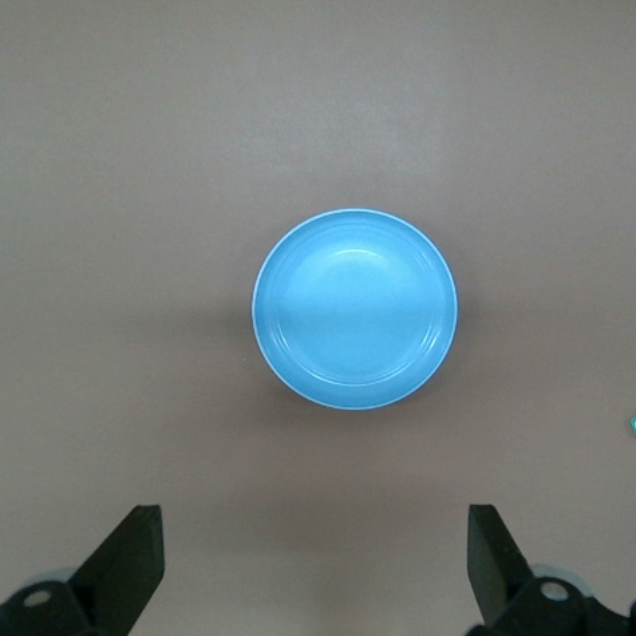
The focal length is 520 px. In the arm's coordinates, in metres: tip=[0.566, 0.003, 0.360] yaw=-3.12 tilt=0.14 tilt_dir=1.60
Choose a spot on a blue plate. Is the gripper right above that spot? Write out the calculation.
Blue plate: at (355, 307)
Where the gripper would land: (338, 299)
Offset right in the image ≈ 0.017 m
Offset up in the image ≈ -0.008 m
Image right, in the arm's axes = (cos(yaw), sin(yaw)) = (cos(-3.12), sin(-3.12)) = (-1.000, -0.022)
Image up, in the arm's axes = (-sin(yaw), cos(yaw)) = (0.022, -1.000)
Move = offset right × image right + offset up × image up = 0.017 × (-1.000, -0.022) + (-0.008) × (0.022, -1.000) = (-0.017, 0.008) m
Target = tip + move = (0.566, 0.003) + (-0.017, 0.008) = (0.549, 0.011) m
Length of the move = √((-0.017)² + 0.008²) = 0.019 m
Lined up (within 0.02 m)? 0.019 < 0.02, so yes
